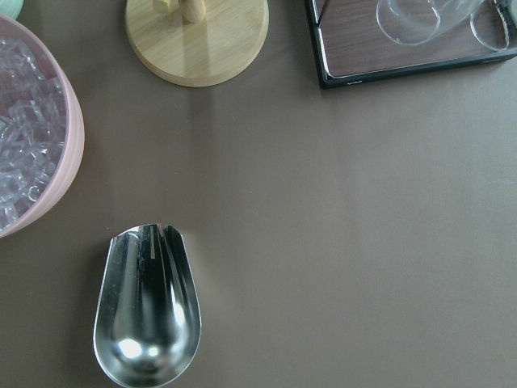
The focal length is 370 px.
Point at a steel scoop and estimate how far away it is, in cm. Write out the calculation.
Pixel: (148, 318)
Edges: (98, 305), (198, 305)
Apparent size = 198 − 98 = 100 px
True size ≈ 9.3 cm
Distance from the camera = focal length × true size ÷ apparent size = 370 × 9.3 ÷ 100 = 34.4 cm
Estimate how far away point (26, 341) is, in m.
0.375
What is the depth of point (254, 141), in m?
0.397
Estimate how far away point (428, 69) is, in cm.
39.8
